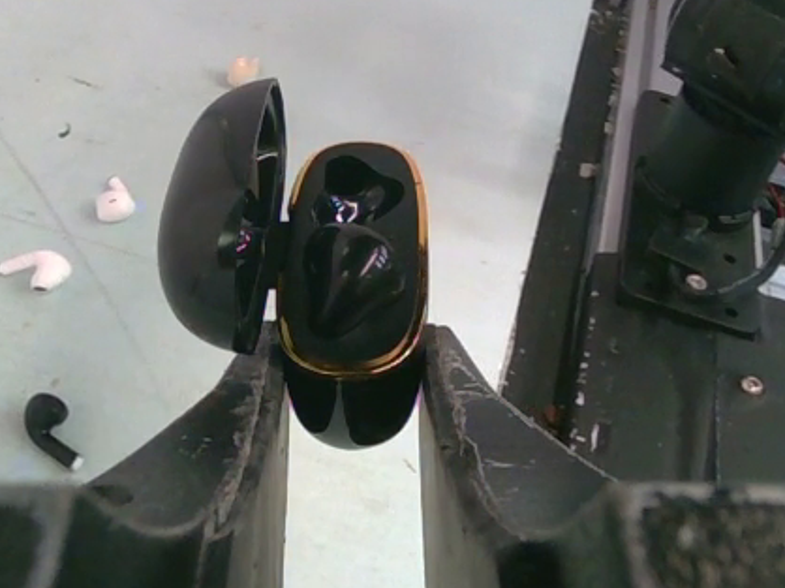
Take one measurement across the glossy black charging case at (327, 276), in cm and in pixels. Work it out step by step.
Real size ≈ 4.1 cm
Endpoints: (169, 188), (421, 329)
Size in pixels = √((421 − 169)² + (329 − 188)²) = 289 px
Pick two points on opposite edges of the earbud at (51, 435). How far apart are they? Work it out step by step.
Real size ≈ 2.7 cm
Endpoints: (39, 393), (59, 462)
Size in pixels = √((59 − 39)² + (462 − 393)²) = 72 px
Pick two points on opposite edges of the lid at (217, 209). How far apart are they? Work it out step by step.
Real size ≈ 1.8 cm
Endpoints: (164, 202), (278, 219)
Size in pixels = √((278 − 164)² + (219 − 202)²) = 115 px
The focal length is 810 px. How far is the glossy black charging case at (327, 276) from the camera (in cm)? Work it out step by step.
Depth = focal length × real size ÷ size in pixels = 810 × 4.1 ÷ 289 = 11.5 cm
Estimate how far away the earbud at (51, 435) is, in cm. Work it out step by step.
Depth = focal length × real size ÷ size in pixels = 810 × 2.7 ÷ 72 = 30.4 cm
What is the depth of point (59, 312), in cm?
34.1
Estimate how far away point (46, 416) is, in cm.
29.7
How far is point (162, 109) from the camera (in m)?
0.452
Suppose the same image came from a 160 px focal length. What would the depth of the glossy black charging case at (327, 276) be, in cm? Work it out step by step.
Depth = focal length × real size ÷ size in pixels = 160 × 4.1 ÷ 289 = 2.3 cm
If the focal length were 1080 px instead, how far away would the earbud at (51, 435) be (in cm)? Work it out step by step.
Depth = focal length × real size ÷ size in pixels = 1080 × 2.7 ÷ 72 = 40.5 cm
